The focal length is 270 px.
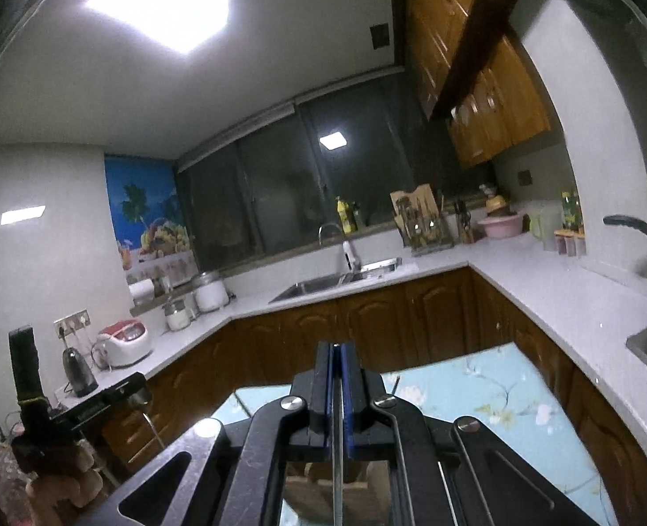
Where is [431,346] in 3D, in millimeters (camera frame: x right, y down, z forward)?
(587, 451, 1359)

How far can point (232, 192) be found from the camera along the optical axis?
2.305 m

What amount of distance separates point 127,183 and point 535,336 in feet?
8.632

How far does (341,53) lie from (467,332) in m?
1.947

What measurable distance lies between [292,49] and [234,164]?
3.941 ft

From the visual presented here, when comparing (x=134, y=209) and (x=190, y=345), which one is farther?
(x=134, y=209)

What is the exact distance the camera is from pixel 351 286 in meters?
1.435

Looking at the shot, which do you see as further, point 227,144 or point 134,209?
point 227,144

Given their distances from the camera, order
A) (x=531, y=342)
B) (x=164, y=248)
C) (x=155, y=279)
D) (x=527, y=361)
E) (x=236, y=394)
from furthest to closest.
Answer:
(x=164, y=248) > (x=155, y=279) > (x=236, y=394) > (x=531, y=342) > (x=527, y=361)

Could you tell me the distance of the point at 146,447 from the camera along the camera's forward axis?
78.1 cm

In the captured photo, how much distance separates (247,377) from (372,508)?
1.557 meters

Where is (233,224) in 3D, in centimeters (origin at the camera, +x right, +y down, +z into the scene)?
(-80.6, -35.2, 234.5)

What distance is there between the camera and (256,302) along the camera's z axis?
71.34 inches

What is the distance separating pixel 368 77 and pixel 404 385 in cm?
215.9

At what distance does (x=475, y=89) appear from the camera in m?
0.942

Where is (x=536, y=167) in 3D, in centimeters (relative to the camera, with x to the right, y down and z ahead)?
(115.0, -54.3, 108.2)

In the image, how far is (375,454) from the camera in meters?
0.063

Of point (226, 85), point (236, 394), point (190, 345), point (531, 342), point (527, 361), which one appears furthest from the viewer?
point (226, 85)

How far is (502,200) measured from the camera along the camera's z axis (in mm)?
1426

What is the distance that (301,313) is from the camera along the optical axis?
1510 mm

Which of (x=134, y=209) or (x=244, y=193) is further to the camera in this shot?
(x=244, y=193)

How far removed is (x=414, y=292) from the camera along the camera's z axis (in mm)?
1332

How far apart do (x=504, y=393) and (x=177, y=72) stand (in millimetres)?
1987
